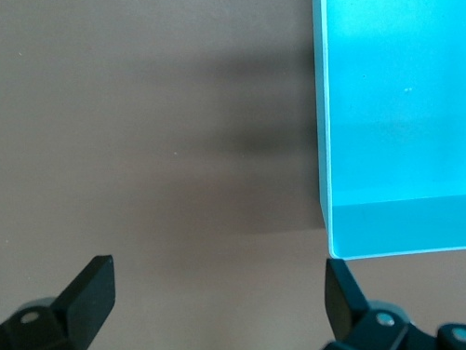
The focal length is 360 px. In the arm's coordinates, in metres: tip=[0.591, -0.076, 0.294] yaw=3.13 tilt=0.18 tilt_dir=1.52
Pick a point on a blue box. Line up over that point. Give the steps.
Blue box: pixel (427, 16)
Spot straight below the gripper: (237, 116)
Offset right in the picture: about 0.220 m
Offset up in the picture: about 0.117 m
Picture right, in the arm's axes = (cos(yaw), sin(yaw)) = (cos(3.13), sin(3.13)) = (-1.000, 0.012)
Picture up, in the arm's axes = (-sin(yaw), cos(yaw)) = (-0.012, -1.000)
Move = offset right * picture right + offset up * picture up = 0.220 * (-1.000, 0.012) + 0.117 * (-0.012, -1.000) = (-0.221, -0.114) m
New position = tip + move = (0.591, -0.076) + (-0.221, -0.114) = (0.370, -0.190) m
Distance to move = sqrt((-0.221)^2 + (-0.114)^2) = 0.249 m
Lined up before the move (within 0.02 m)? 0.249 >= 0.02, so no
